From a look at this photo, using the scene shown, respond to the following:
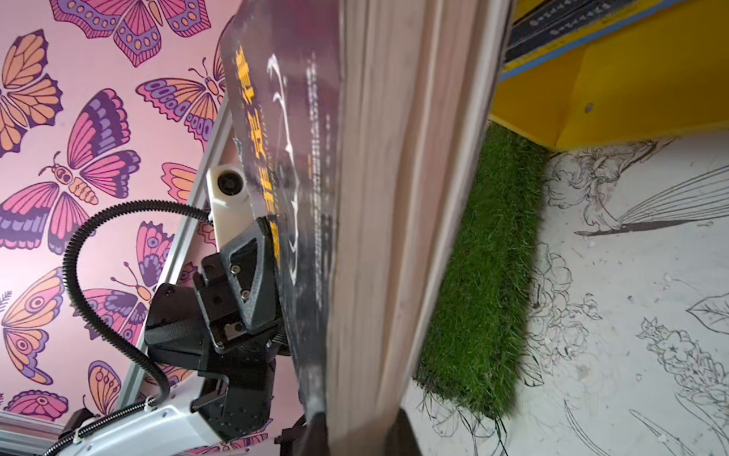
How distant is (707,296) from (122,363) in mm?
850

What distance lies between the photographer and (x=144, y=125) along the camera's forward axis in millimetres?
677

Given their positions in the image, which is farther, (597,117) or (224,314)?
(597,117)

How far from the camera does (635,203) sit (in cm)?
32.3

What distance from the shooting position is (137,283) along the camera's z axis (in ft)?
2.33

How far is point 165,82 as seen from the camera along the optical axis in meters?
0.68

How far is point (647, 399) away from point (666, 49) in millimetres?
266

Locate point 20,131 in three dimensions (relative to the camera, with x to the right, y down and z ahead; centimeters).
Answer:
(-58.9, -15.6, 63.7)

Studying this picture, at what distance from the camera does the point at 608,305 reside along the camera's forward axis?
1.032ft

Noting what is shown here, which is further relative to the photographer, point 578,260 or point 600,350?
point 578,260

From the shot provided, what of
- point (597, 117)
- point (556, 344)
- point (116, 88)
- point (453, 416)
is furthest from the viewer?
point (116, 88)

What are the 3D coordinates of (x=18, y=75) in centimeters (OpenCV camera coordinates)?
(-58.4, -24.2, 62.5)

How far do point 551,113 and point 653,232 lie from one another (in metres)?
0.17

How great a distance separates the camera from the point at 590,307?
330 mm

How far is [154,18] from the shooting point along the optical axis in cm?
65.8

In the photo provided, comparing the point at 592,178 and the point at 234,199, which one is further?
the point at 592,178

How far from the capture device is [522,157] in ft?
1.43

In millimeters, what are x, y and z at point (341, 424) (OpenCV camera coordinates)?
(-5, 38, 80)

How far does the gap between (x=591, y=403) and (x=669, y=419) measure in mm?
56

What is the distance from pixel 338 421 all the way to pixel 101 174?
76.5cm

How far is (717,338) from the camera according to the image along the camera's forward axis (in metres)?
0.24

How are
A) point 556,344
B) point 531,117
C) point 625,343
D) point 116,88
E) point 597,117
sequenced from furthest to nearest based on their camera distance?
point 116,88 → point 531,117 → point 597,117 → point 556,344 → point 625,343

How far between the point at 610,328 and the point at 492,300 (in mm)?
113
